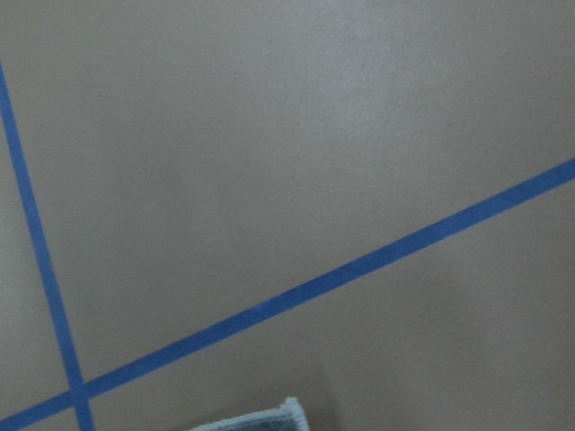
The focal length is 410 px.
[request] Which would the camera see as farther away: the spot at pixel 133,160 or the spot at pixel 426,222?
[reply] spot at pixel 133,160
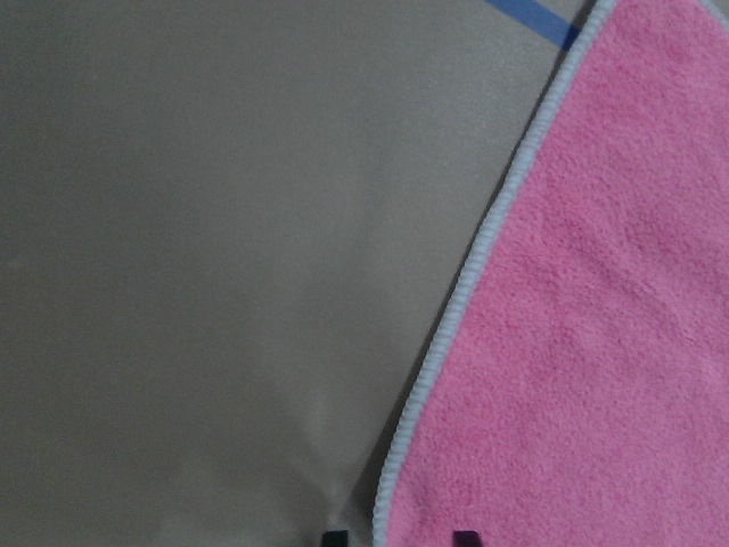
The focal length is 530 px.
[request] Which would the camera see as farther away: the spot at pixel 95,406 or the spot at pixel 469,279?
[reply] spot at pixel 469,279
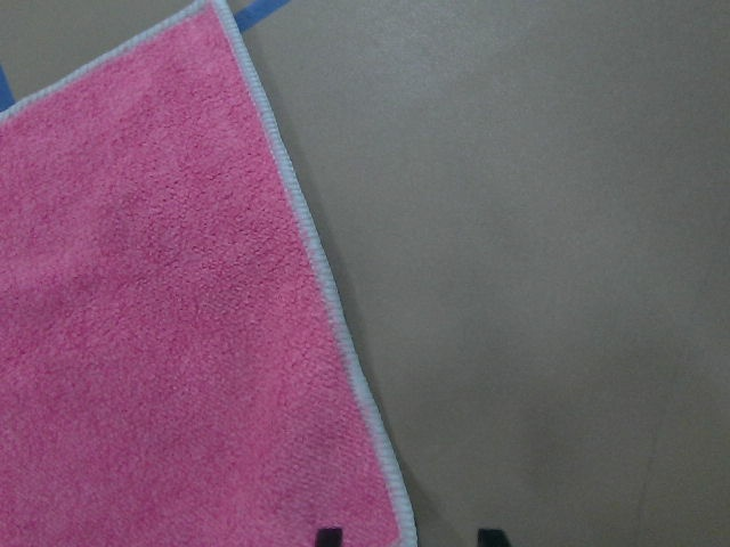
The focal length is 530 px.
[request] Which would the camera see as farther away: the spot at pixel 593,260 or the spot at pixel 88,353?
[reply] spot at pixel 88,353
